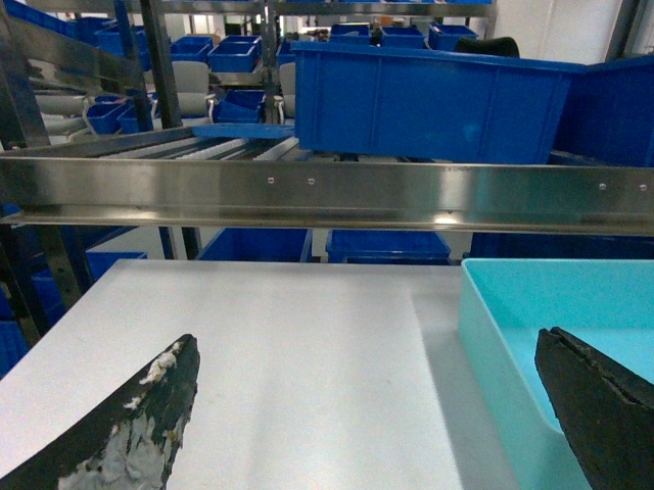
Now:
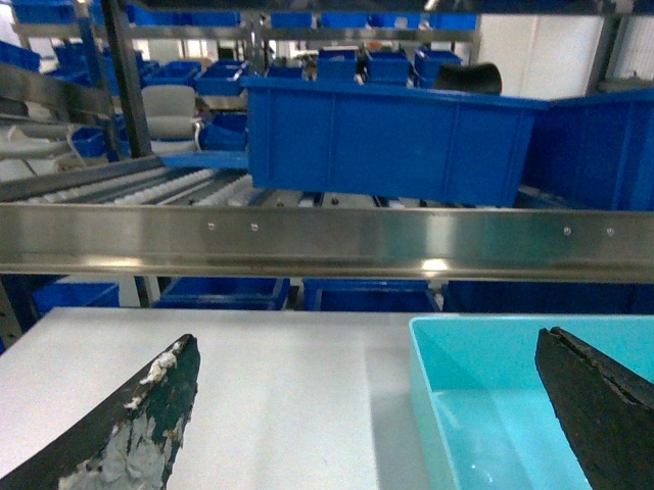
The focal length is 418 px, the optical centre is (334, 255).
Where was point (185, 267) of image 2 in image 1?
[242, 220]
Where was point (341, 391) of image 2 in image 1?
[395, 328]
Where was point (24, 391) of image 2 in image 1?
[107, 326]
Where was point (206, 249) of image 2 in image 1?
[265, 202]
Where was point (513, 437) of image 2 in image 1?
hidden
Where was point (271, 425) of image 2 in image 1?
[335, 354]
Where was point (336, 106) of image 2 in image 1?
[381, 70]
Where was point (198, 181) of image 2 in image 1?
[232, 149]
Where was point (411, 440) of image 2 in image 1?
[463, 367]
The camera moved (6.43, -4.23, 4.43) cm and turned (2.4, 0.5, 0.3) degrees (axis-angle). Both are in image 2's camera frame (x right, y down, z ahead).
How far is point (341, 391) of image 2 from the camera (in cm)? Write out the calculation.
Same point in image 1: (395, 328)
Lens distortion: small
With the camera's turn undone = (395, 328) rotated by (-2.4, -0.5, -0.3) degrees = (392, 346)
Shift in x = 392 − 341 = 51 px
Pixels from centre = 392 − 334 = 58 px
Depth = (focal length × move right − pixels from centre × move ahead) ÷ shift = (418 × 6.43 − 58 × 4.43) ÷ 51 = (2687.74 − 256.94) ÷ 51 = 2430.8 ÷ 51 = 47.7 cm
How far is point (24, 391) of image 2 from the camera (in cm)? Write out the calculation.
Same point in image 1: (107, 326)
Lens distortion: small
With the camera's turn undone = (107, 326) rotated by (-2.4, -0.5, -0.3) degrees = (101, 346)
Shift in x = 101 − 24 = 77 px
Pixels from centre = 101 − 334 = -233 px
Depth = (focal length × move right − pixels from centre × move ahead) ÷ shift = (418 × 6.43 − (-233) × 4.43) ÷ 77 = (2687.74 − (-1032.19)) ÷ 77 = 3719.93 ÷ 77 = 48.3 cm
